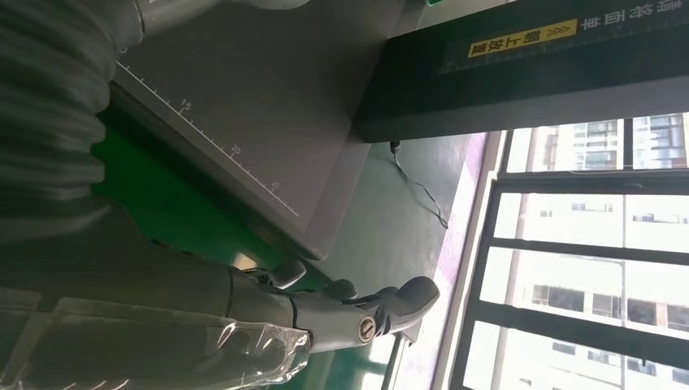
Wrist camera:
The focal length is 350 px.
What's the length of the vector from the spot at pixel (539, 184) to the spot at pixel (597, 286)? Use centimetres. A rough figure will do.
51
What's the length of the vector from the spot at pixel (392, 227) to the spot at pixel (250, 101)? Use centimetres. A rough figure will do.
28
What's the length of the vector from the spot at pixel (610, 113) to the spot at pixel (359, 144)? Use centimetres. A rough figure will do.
22
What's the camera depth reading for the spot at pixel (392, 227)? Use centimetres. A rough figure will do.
48
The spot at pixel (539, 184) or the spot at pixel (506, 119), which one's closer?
spot at pixel (506, 119)
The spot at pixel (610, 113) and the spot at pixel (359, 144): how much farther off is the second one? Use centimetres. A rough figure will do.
13
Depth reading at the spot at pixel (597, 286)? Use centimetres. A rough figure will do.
151
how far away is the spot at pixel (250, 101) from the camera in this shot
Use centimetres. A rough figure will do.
26
